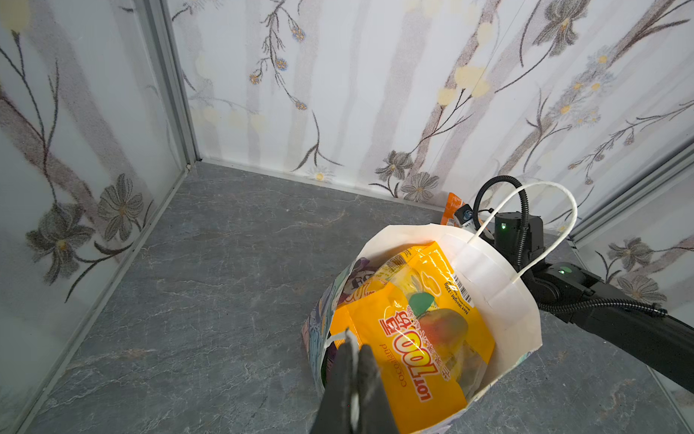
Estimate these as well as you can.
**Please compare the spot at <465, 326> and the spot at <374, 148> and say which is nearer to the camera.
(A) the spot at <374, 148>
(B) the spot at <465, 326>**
B

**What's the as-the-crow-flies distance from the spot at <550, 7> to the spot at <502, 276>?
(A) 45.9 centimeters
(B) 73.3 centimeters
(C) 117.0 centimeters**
A

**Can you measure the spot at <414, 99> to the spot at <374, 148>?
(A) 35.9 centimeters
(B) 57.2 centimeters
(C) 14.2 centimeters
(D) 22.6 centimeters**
C

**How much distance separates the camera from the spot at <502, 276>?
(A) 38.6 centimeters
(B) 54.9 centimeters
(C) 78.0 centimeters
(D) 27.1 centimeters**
D

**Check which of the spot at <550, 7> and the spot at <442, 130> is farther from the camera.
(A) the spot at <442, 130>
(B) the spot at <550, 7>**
A

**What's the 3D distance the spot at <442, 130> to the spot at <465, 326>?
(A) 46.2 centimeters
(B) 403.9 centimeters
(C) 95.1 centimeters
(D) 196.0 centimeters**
A

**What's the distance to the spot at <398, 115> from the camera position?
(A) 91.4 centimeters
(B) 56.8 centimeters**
B

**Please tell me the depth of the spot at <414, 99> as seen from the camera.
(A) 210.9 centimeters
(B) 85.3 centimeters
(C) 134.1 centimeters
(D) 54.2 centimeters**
D

